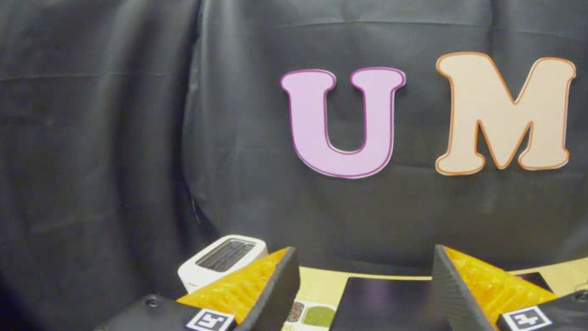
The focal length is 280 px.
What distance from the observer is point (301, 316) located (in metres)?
0.53

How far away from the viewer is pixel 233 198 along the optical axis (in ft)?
2.85

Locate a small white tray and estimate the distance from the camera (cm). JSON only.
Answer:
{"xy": [307, 320], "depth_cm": 51.9}

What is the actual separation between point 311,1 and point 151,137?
626mm

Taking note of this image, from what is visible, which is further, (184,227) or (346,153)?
(184,227)

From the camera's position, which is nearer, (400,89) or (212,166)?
(400,89)

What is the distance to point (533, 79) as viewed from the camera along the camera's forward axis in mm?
420

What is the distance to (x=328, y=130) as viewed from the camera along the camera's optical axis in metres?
0.68

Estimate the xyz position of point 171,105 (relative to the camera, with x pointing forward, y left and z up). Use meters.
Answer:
(0.788, 0.390, 0.193)

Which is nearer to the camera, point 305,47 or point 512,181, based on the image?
point 512,181

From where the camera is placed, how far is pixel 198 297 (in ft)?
0.33

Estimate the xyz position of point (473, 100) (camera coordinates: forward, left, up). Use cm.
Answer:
(49.7, -38.2, 16.0)

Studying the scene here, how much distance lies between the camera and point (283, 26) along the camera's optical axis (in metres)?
0.67

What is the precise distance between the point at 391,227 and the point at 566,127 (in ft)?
1.78

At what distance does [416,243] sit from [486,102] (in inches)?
17.71

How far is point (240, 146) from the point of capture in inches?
31.80

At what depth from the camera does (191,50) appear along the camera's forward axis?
2.598ft

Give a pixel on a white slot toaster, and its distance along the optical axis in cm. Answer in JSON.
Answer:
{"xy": [222, 259], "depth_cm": 54.8}

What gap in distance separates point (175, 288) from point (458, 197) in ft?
3.16
